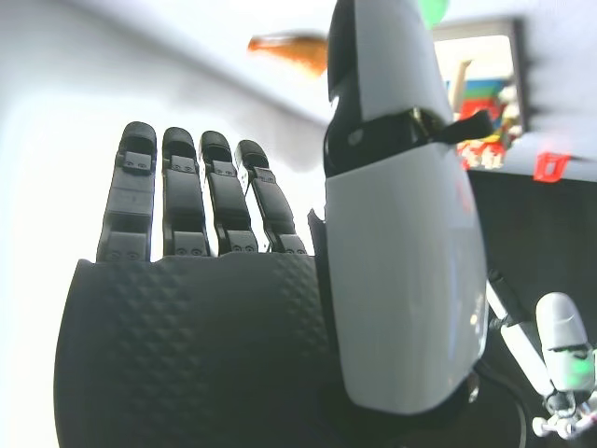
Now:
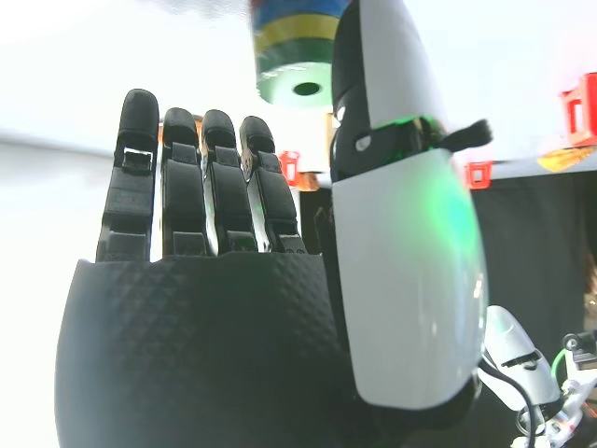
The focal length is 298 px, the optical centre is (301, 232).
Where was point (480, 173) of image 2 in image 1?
[553, 166]
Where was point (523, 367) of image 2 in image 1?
[573, 355]
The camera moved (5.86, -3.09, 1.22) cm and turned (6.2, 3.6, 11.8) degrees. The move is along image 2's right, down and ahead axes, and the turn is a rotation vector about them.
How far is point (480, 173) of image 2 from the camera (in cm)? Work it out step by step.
Match in image 1: (553, 166)
Lens distortion: too large to triangulate
Depth ≈ 46.7 cm
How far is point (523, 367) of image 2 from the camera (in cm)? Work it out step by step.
Match in image 1: (573, 355)
Lens distortion: too large to triangulate
Depth ≈ 26.6 cm
